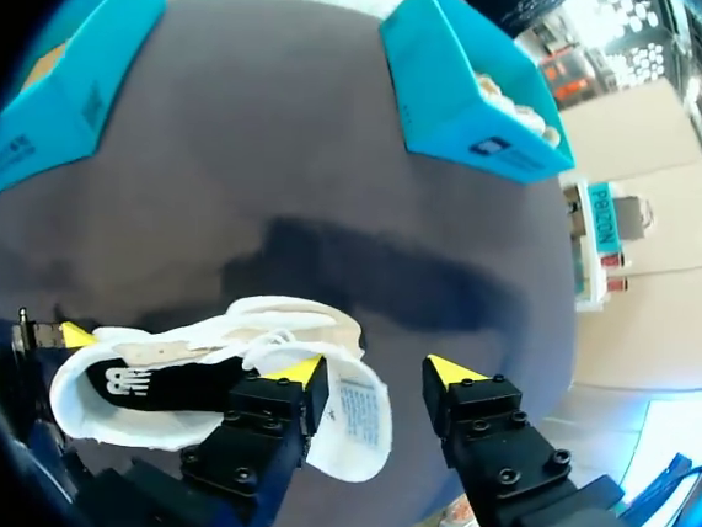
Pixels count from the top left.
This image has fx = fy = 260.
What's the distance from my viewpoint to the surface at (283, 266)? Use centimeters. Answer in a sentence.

Looking through the camera, the surface at (283, 266) is about 25.2 cm away.

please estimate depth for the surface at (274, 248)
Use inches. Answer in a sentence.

The range from the camera to the surface at (274, 248) is 9.8 in.

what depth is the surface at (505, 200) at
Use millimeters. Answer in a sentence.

The range from the camera to the surface at (505, 200) is 430 mm.

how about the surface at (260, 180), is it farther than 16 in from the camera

no

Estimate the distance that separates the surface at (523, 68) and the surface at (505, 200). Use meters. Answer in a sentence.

As the crow flies, the surface at (523, 68) to the surface at (505, 200) is 0.373 m.

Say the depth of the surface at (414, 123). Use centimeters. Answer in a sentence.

The distance between the lens and the surface at (414, 123) is 30.4 cm.

